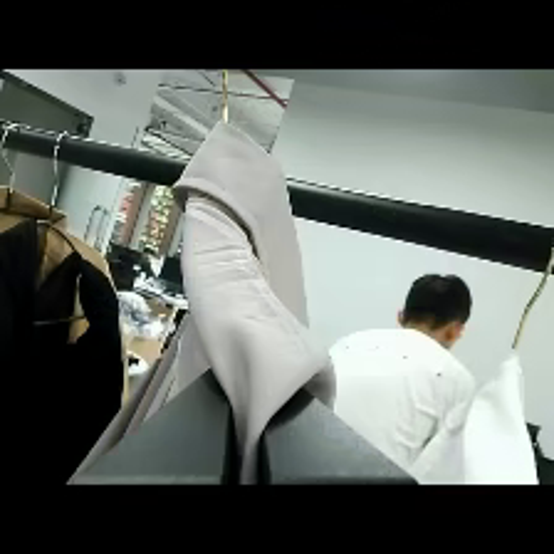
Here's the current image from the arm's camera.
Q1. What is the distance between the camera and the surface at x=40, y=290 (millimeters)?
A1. about 641 mm

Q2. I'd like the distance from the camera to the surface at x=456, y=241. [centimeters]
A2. about 38.9 cm

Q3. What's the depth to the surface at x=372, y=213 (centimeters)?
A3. about 43.4 cm

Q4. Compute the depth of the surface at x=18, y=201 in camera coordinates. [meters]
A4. about 0.623 m

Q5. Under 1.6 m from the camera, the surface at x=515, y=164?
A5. no

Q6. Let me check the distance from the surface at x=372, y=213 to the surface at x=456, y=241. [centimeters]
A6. about 7.0 cm

